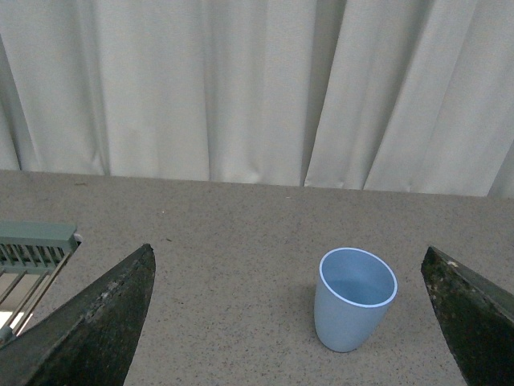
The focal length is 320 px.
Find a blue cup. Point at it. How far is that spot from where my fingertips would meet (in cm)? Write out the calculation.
Where the fingertips would meet: pixel (284, 265), depth ≈ 10.2 cm
Blue cup: pixel (357, 285), depth ≈ 37.8 cm
Ahead = object depth − fingertip depth = 37.8 − 10.2 = 27.6 cm
Right of the fingertips ≈ 11.1 cm
Down from the fingertips ≈ 8.3 cm
Straight-line distance = √(ahead² + right² + down²) = √(27.6² + 11.1² + 8.3²) = 30.9 cm
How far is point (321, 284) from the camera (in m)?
0.322
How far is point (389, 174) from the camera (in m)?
0.639
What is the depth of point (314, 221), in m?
0.570
